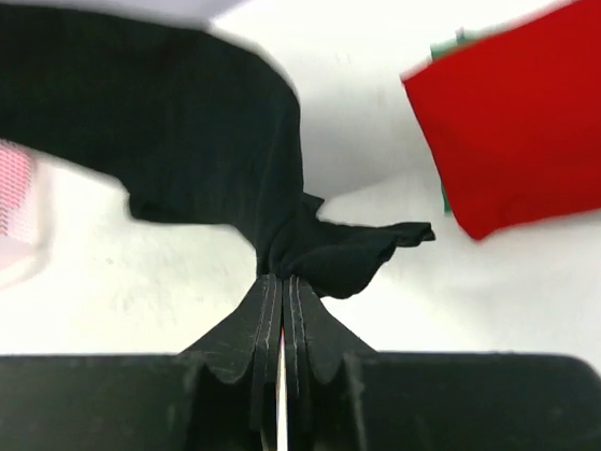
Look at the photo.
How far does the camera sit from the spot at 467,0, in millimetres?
The camera is 530 mm from the spot at 467,0.
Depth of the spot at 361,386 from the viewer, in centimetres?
I'd estimate 3.4 cm.
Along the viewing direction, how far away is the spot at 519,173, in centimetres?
The camera is 40.8 cm from the spot at 519,173.
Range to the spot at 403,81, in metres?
Somewhere near 0.475 m.
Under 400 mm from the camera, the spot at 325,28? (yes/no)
no
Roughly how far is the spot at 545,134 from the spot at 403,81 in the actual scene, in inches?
Just about 6.1 in.
